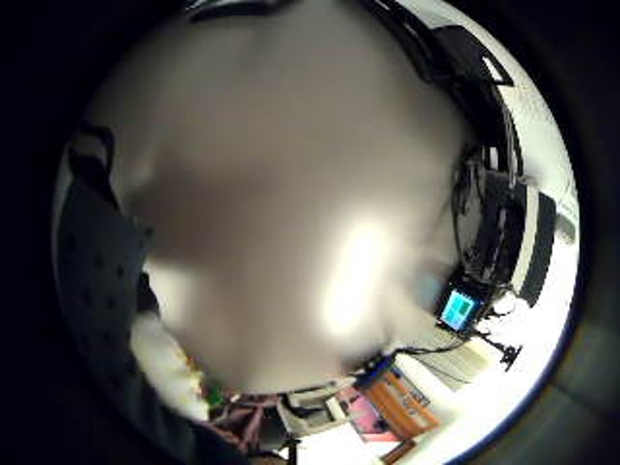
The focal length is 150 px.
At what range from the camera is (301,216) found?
0.316ft

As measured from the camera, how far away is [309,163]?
90mm

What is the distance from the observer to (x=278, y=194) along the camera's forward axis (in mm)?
88

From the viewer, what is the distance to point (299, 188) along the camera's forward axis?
3.60 inches

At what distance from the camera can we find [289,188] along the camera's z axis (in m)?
0.089

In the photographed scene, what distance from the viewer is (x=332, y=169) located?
9.6cm

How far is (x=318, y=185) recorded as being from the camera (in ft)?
0.312

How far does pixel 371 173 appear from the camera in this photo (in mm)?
106
